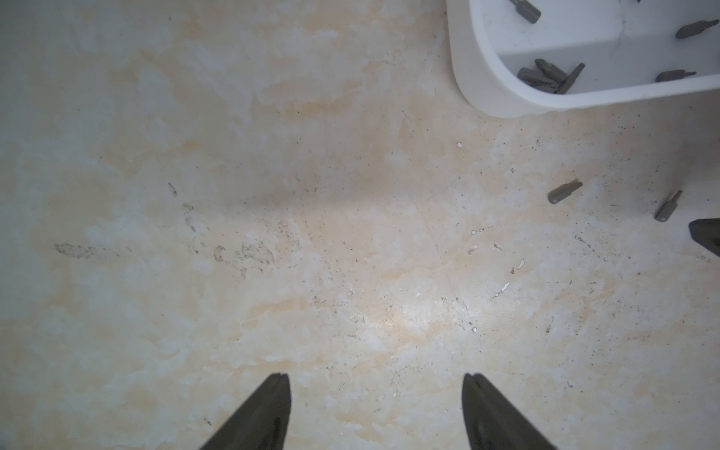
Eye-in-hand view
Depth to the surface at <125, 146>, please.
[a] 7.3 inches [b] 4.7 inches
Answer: [a] 7.3 inches
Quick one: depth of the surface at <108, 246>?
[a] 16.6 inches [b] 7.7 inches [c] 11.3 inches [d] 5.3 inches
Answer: [b] 7.7 inches
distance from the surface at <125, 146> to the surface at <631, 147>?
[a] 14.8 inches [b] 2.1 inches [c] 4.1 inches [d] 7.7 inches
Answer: [a] 14.8 inches
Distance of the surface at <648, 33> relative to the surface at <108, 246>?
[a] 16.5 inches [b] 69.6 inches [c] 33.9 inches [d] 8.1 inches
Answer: [a] 16.5 inches
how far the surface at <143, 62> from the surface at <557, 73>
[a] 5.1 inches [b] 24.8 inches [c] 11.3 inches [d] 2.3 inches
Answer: [c] 11.3 inches
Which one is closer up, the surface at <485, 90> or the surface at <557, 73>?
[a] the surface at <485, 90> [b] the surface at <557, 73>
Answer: [a] the surface at <485, 90>
